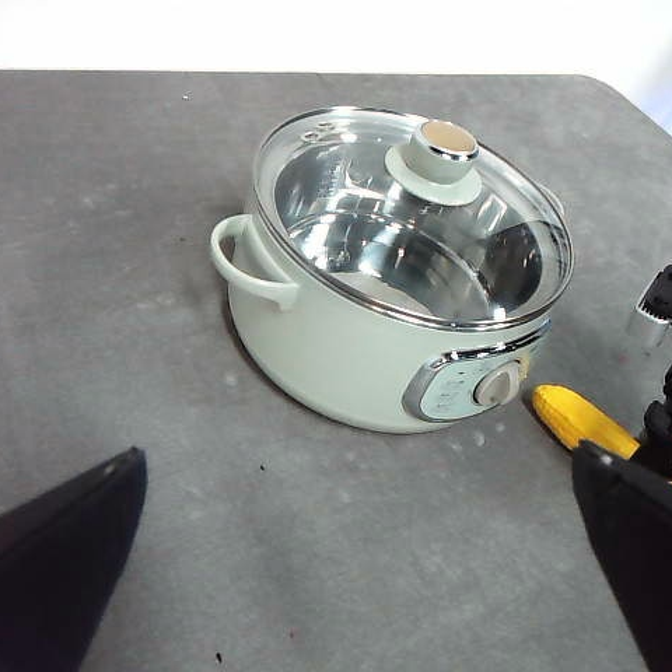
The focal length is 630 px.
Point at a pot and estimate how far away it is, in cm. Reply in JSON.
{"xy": [398, 269], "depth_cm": 57.8}
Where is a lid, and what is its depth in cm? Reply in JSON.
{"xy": [457, 248], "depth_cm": 56.1}
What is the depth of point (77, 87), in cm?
68.2
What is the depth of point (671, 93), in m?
1.31
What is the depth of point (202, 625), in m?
0.36
